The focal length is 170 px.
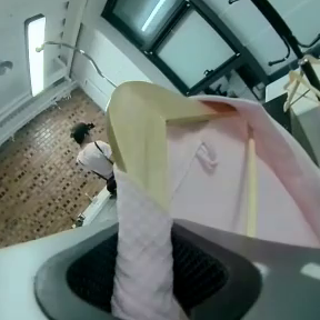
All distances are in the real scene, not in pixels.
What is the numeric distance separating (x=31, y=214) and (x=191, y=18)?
3.264 m

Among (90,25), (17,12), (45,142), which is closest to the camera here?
(17,12)

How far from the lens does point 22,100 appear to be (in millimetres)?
1843

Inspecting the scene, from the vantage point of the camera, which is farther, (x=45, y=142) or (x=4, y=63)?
(x=45, y=142)

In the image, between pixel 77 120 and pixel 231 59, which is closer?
pixel 231 59

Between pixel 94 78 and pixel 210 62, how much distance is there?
1827mm

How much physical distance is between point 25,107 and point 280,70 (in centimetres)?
353.4

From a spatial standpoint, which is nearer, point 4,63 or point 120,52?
point 4,63

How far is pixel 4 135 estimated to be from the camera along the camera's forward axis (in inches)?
74.45

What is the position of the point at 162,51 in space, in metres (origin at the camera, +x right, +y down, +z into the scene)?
(0.054, -1.398, 1.901)

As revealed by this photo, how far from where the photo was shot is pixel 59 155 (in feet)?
7.832

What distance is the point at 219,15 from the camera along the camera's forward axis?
4.286ft

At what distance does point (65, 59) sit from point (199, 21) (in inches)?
85.07

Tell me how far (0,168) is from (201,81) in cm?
307.0

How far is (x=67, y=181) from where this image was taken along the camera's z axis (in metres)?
2.382

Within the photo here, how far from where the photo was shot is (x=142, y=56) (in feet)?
6.409

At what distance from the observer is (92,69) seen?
7.495 ft

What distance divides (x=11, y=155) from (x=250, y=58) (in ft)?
11.074

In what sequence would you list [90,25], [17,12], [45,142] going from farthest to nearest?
[45,142] > [90,25] > [17,12]

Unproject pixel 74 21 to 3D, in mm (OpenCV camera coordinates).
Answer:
(-1092, -1788, 1579)

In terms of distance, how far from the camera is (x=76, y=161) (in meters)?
2.513

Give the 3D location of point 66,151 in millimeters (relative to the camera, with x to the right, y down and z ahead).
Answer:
(-1504, -110, 2453)

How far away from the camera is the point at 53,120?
2.421 meters
